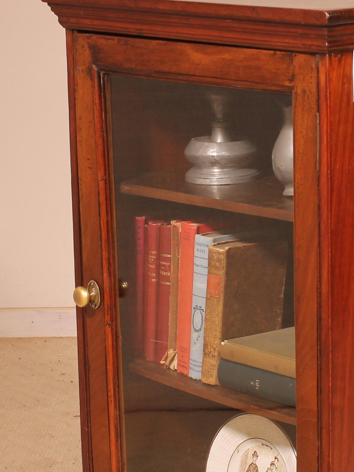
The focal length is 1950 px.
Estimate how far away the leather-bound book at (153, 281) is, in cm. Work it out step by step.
Edge pixels: (154, 219), (147, 360)
Actual span: about 18.4 cm
Span in pixels = sqrt((154 - 147)^2 + (360 - 219)^2) = 141 px
Distance = focal length * actual span / span in pixels = 1950 * 18.4 / 141 = 254.5 cm
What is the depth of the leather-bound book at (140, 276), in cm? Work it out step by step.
Edge pixels: (139, 216), (139, 354)
Actual span: about 17.9 cm
Span in pixels = 354 - 216 = 138 px
Distance = focal length * actual span / span in pixels = 1950 * 17.9 / 138 = 252.9 cm
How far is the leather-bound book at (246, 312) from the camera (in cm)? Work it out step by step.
Edge pixels: (226, 242), (217, 384)
Actual span: about 17.8 cm
Span in pixels = sqrt((226 - 217)^2 + (384 - 242)^2) = 142 px
Distance = focal length * actual span / span in pixels = 1950 * 17.8 / 142 = 244.4 cm
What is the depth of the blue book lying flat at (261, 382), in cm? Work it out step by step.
Edge pixels: (217, 371), (295, 393)
Actual span: about 10.1 cm
Span in pixels = sqrt((295 - 217)^2 + (393 - 371)^2) = 81 px
Distance = focal length * actual span / span in pixels = 1950 * 10.1 / 81 = 243.1 cm
